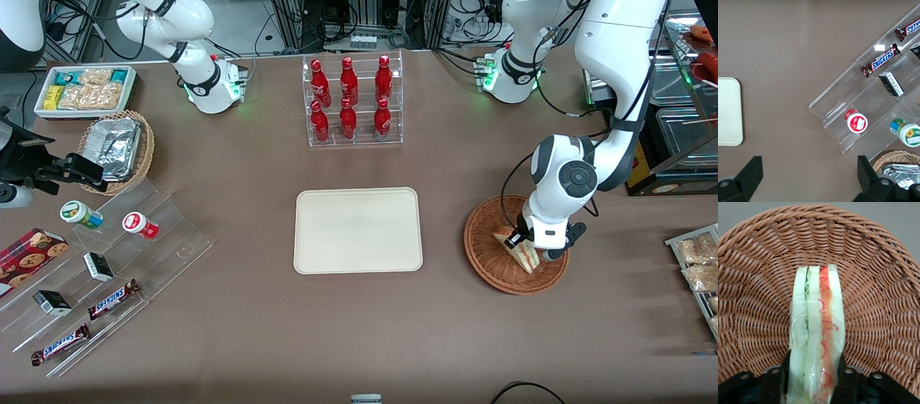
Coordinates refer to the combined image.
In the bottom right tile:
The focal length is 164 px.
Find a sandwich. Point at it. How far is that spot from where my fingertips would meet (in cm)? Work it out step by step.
Where the fingertips would meet: pixel (816, 357), depth: about 16.3 cm
Sandwich: pixel (816, 328), depth: about 15.4 cm
Ahead = object depth - fingertip depth = 15.4 - 16.3 = -0.9 cm
Right of the fingertips: about 0.1 cm
Down from the fingertips: about -3.1 cm
Total distance = sqrt(ahead^2 + right^2 + down^2) = sqrt((-0.9)^2 + 0.1^2 + (-3.1)^2) = 3.2 cm
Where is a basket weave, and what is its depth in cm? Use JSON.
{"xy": [887, 307], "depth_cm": 22.2}
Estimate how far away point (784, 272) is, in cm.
21.8
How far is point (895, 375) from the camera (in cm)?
20.7
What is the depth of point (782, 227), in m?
0.185
